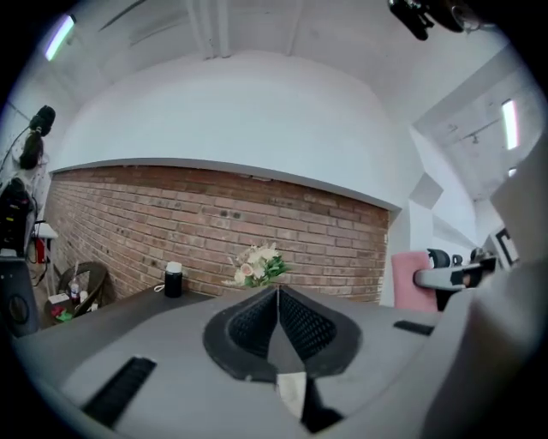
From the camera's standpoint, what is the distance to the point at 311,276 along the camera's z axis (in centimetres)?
67.7

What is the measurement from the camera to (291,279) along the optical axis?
66.2cm

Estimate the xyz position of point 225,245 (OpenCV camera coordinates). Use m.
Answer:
(-0.260, 0.133, 0.646)

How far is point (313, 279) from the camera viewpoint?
2.217ft

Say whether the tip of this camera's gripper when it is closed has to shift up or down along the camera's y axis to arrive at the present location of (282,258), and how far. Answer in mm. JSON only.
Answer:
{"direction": "down", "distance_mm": 151}

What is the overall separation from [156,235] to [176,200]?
0.244 meters

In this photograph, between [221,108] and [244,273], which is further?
[221,108]

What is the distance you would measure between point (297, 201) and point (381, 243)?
2.277ft

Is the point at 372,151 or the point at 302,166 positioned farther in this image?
the point at 372,151

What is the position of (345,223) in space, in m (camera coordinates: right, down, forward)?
(0.441, 0.019, 0.752)

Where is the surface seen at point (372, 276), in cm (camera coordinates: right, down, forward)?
(67.5, 38.9, 72.7)

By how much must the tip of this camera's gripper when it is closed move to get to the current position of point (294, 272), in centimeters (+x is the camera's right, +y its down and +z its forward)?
(9.5, 22.9, 56.0)

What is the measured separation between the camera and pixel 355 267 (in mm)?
719

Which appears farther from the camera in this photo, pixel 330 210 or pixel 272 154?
pixel 330 210

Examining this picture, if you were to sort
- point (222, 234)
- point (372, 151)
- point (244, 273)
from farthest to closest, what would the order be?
point (372, 151) > point (222, 234) > point (244, 273)

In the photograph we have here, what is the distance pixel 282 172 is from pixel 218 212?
39.3cm

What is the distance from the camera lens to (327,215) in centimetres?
74.2

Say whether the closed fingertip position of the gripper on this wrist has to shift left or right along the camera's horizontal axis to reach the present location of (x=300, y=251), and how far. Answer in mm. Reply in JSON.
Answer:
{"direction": "right", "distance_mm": 134}

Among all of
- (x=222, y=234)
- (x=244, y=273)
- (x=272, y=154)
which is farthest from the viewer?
(x=222, y=234)

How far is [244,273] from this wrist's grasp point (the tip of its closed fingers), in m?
0.346

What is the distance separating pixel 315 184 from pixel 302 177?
0.335 feet

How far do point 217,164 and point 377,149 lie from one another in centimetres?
105.0

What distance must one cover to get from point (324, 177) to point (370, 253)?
60.3 centimetres

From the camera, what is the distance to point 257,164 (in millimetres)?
584

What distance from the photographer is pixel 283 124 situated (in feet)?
2.086

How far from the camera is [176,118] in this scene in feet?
1.862

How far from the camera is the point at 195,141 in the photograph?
562mm
